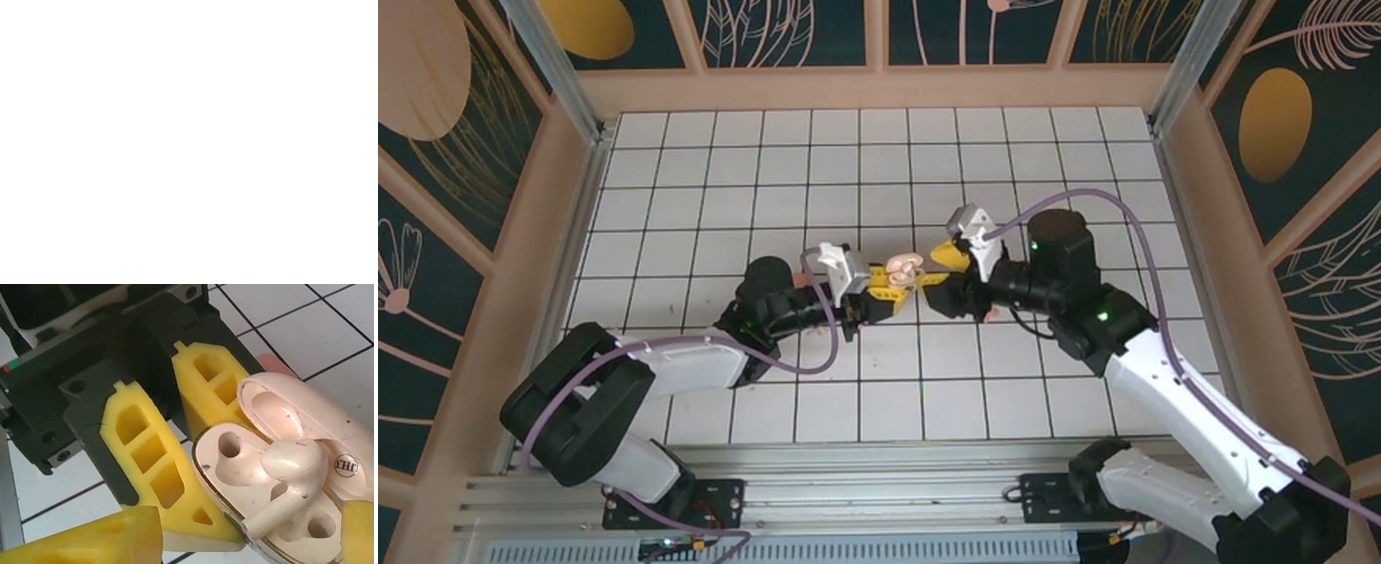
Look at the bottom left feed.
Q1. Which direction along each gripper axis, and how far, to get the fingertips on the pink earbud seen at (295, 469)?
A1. right 12 mm / up 6 mm / forward 13 mm

